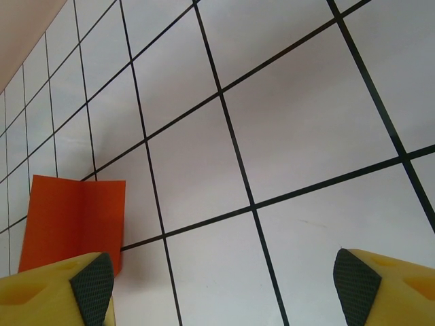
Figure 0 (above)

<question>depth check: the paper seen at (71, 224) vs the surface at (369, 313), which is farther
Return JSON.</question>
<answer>{"value": "paper seen at (71, 224)"}</answer>
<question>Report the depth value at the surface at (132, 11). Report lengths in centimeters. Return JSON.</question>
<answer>{"value_cm": 31.5}</answer>
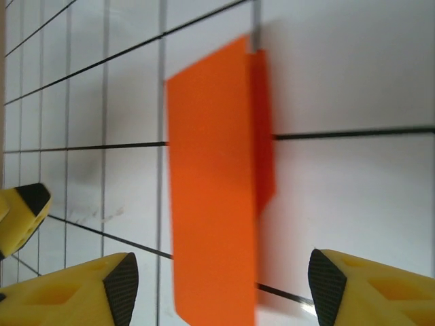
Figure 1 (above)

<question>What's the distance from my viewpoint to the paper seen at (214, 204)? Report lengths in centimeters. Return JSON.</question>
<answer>{"value_cm": 18.2}</answer>
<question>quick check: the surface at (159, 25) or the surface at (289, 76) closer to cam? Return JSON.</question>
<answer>{"value": "surface at (289, 76)"}</answer>
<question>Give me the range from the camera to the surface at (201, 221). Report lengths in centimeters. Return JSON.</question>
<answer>{"value_cm": 19.1}</answer>
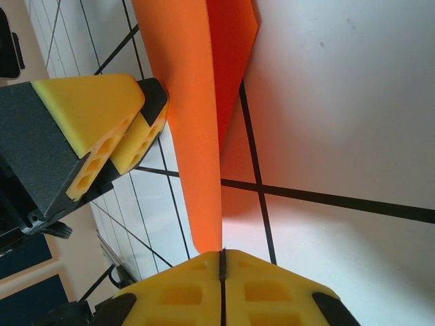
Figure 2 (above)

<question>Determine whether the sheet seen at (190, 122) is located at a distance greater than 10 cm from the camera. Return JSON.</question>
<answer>{"value": true}</answer>
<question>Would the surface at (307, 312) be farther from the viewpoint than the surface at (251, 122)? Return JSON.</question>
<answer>{"value": false}</answer>
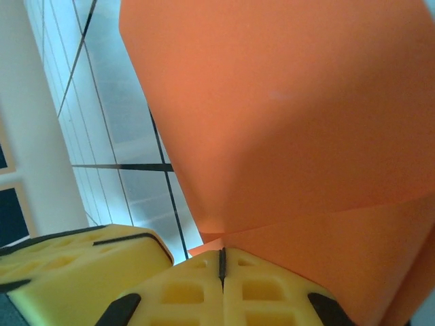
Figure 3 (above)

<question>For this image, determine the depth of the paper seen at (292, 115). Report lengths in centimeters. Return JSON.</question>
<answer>{"value_cm": 6.2}</answer>
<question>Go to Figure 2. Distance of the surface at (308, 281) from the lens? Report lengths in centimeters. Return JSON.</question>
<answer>{"value_cm": 6.8}</answer>
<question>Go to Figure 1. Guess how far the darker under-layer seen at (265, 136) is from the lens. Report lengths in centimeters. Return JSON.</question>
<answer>{"value_cm": 17.9}</answer>
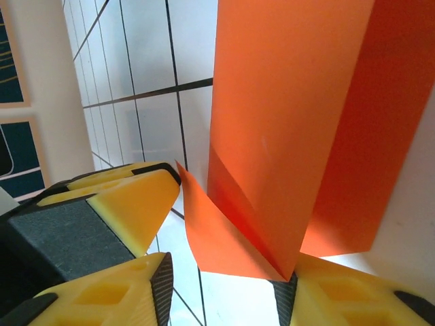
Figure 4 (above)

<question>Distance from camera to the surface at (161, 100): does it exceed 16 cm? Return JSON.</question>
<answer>{"value": true}</answer>
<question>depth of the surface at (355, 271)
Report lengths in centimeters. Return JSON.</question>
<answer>{"value_cm": 7.2}</answer>
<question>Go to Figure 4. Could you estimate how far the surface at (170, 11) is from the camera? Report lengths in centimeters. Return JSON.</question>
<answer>{"value_cm": 16.6}</answer>
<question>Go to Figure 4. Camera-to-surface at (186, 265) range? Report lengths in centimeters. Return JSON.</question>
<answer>{"value_cm": 23.7}</answer>
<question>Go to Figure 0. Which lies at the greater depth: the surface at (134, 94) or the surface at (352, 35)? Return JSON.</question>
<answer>{"value": "surface at (134, 94)"}</answer>
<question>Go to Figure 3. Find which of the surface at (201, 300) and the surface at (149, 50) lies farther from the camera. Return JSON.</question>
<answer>{"value": "surface at (149, 50)"}</answer>
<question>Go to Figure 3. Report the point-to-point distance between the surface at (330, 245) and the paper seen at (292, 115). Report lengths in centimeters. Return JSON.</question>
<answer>{"value_cm": 3.1}</answer>
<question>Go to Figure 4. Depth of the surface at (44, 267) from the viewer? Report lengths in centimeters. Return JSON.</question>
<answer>{"value_cm": 11.7}</answer>
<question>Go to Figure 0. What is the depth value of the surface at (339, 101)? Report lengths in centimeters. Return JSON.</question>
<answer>{"value_cm": 17.1}</answer>
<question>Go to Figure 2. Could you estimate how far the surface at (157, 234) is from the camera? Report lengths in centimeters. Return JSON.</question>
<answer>{"value_cm": 26.7}</answer>
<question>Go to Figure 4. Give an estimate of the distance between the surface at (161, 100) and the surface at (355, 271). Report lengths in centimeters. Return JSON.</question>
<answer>{"value_cm": 17.7}</answer>
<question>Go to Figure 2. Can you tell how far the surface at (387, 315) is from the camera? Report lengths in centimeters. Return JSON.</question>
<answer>{"value_cm": 8.8}</answer>
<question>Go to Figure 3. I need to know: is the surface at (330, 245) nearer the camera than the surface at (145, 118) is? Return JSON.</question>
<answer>{"value": true}</answer>
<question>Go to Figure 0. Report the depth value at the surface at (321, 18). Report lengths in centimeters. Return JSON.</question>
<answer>{"value_cm": 18.3}</answer>
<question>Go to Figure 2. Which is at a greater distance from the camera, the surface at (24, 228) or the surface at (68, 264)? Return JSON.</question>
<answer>{"value": "surface at (68, 264)"}</answer>
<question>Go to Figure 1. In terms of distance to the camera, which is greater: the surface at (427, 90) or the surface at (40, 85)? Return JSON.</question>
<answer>{"value": "surface at (40, 85)"}</answer>
